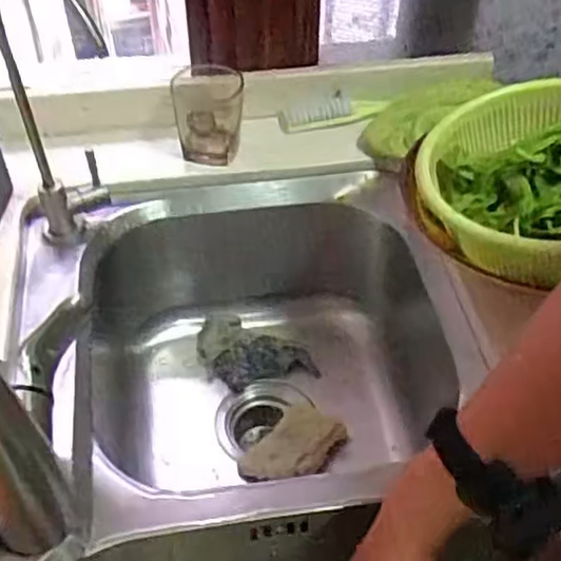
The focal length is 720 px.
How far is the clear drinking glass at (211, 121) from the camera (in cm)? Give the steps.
Opposite edges: (207, 64), (207, 165)
True span ≈ 10.3 cm
Span in the image = 165 - 64 = 101 px
Depth = focal length · true span / span in the image = 720 · 10.3 / 101 = 73.4 cm
